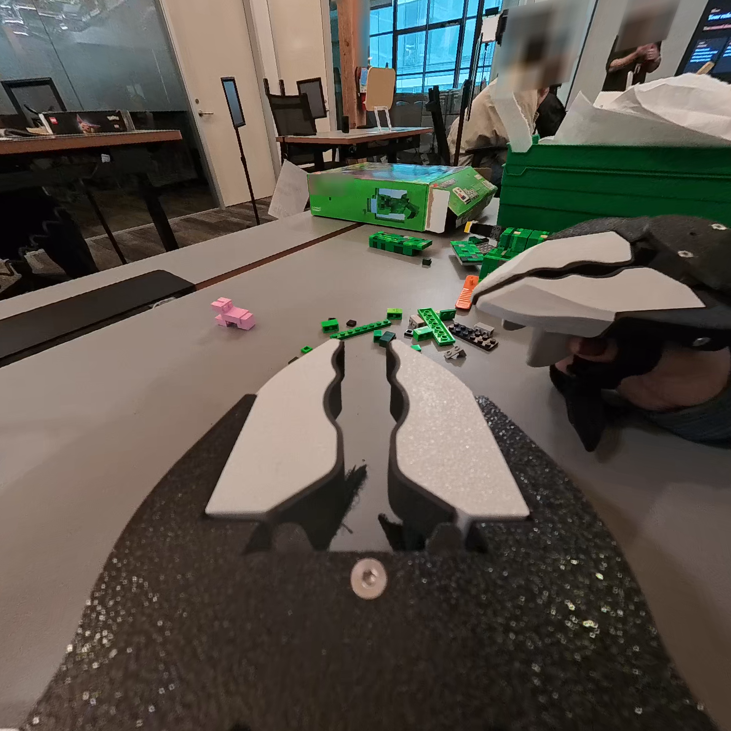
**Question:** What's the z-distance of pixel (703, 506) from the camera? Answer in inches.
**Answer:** about 6.6 inches

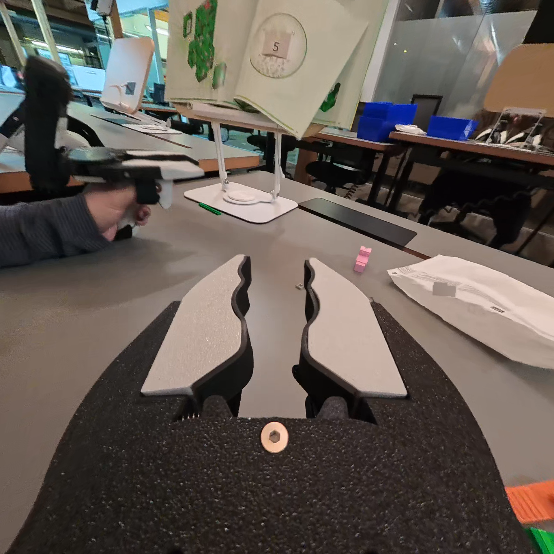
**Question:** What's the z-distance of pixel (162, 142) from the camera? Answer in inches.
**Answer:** about 30.4 inches

